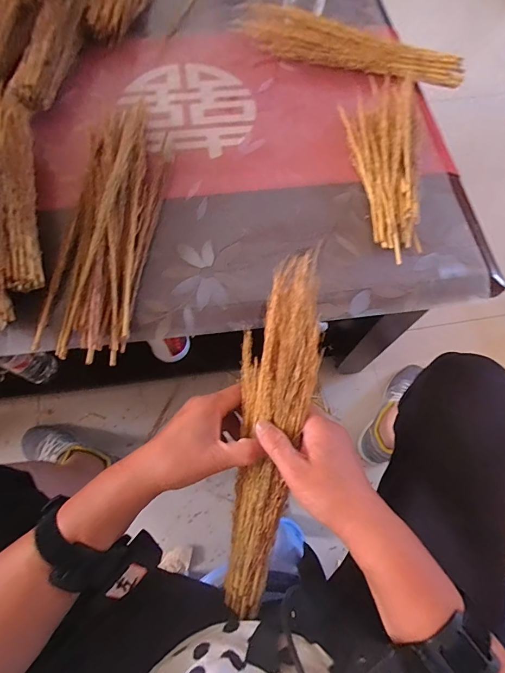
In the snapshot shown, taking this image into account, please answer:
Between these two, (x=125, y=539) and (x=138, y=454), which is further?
(x=125, y=539)

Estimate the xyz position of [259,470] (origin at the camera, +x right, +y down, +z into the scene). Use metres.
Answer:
(0.006, 0.123, 0.343)

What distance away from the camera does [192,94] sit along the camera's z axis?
558 mm

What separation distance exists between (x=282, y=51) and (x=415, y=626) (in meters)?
0.718

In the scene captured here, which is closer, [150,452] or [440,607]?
[440,607]

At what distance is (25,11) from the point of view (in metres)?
0.524

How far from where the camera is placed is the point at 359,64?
0.567 m

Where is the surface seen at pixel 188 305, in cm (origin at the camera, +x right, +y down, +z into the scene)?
(-7.4, -3.5, 43.1)

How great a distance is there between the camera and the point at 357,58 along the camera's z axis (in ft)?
1.844

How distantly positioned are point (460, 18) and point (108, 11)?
2155mm

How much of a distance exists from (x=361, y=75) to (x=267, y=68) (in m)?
0.144

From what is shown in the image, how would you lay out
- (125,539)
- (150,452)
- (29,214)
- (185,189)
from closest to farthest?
(150,452)
(125,539)
(29,214)
(185,189)

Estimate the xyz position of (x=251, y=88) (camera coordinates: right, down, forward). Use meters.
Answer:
(-0.001, -0.370, 0.558)

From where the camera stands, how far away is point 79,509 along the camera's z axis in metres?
0.318

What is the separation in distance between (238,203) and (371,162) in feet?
0.603

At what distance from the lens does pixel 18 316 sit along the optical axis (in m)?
0.429

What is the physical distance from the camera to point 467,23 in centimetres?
188.1

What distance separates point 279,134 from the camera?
0.532m

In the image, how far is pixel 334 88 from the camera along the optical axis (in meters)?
0.565

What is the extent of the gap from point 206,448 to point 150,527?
0.561m

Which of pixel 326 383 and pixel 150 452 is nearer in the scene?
pixel 150 452

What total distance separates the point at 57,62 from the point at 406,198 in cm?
51.1

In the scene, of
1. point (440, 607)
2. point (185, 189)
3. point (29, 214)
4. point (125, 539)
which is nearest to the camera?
point (440, 607)
